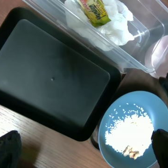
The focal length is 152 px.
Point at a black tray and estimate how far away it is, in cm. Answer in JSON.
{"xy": [47, 80], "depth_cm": 35.0}
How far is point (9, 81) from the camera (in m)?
0.328
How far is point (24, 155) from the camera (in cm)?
34.9
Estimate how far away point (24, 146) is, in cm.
34.7
